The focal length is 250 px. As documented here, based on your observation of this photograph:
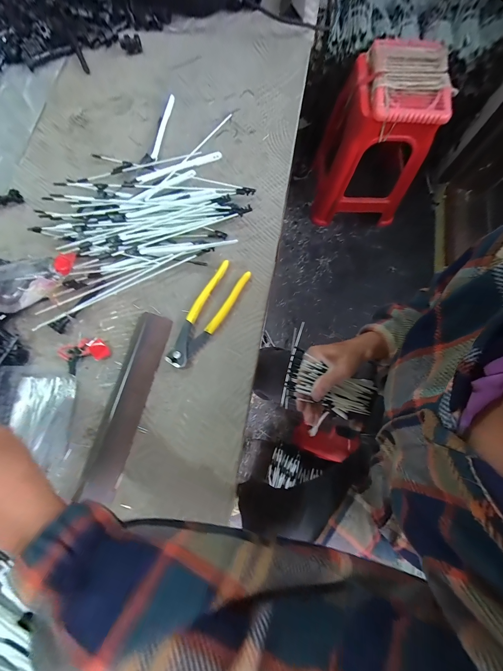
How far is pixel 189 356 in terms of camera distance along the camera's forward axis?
0.34 metres

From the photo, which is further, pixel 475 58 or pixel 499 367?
pixel 475 58

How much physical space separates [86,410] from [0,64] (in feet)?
2.38

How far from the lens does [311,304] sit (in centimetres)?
118.6

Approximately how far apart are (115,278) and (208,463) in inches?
11.51

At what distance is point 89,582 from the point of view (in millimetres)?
161

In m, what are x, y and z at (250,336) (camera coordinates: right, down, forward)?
(-0.001, 0.001, 0.348)

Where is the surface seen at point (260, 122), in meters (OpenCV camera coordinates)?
(0.015, -0.374, 0.442)

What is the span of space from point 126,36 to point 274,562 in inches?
33.84

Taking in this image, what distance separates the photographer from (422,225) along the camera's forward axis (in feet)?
4.28

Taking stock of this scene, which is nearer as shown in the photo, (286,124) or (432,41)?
(286,124)

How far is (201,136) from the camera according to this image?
1.428ft

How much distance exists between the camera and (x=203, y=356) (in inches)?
13.54

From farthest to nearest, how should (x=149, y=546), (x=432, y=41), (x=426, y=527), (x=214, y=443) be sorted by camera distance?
(x=432, y=41)
(x=214, y=443)
(x=426, y=527)
(x=149, y=546)

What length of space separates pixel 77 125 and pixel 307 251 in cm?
98.9

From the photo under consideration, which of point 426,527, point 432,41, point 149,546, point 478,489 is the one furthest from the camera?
point 432,41

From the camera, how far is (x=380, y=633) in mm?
162

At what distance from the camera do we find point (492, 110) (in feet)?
3.08

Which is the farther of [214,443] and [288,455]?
[288,455]

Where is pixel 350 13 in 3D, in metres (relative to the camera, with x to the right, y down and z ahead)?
(0.406, -1.322, 1.034)

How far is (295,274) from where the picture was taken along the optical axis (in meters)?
1.25

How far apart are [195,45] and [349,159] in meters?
0.66

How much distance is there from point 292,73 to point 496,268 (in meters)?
0.53
